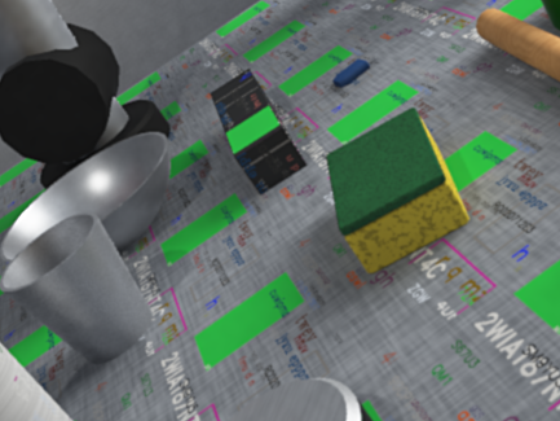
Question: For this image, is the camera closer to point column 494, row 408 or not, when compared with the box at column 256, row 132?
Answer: Yep

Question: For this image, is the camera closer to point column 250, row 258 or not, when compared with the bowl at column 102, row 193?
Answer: Yep

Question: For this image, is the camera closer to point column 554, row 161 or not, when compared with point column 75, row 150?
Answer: Yep

